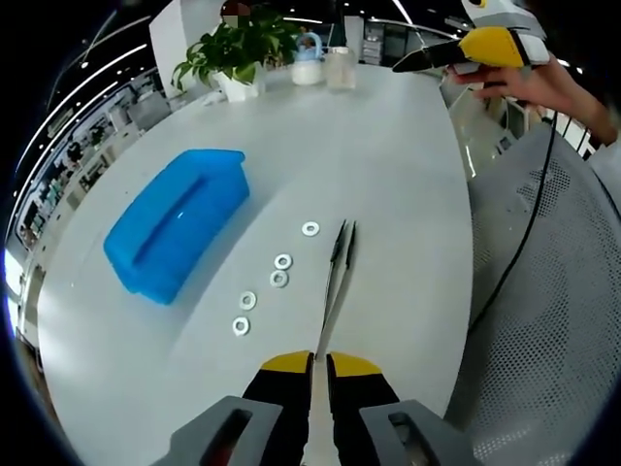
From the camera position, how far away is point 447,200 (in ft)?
0.67

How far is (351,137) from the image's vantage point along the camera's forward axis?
28.3cm

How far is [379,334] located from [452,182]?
0.22 metres

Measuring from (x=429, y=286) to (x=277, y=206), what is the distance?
0.543ft

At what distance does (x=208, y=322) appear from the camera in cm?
14.4

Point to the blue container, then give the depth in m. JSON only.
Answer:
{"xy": [176, 224], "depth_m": 0.137}

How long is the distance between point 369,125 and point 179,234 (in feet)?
1.11

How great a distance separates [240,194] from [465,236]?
24.6cm

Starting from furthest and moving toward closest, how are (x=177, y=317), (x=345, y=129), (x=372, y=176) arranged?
(x=345, y=129) → (x=372, y=176) → (x=177, y=317)

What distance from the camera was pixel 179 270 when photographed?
6.05 inches

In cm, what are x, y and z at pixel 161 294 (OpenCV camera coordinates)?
(-14.0, 3.9, 13.7)

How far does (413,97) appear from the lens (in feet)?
1.50

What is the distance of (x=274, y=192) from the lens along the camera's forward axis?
0.22 m

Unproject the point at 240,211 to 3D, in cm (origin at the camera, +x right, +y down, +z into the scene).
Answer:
(-8.7, -4.3, 20.7)

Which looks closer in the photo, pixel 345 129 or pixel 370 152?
pixel 370 152

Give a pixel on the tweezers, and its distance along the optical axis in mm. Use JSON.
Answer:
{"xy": [336, 260], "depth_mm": 170}

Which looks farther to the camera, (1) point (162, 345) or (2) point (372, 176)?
(2) point (372, 176)

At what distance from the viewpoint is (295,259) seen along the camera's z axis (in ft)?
0.56

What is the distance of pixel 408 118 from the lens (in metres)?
0.34
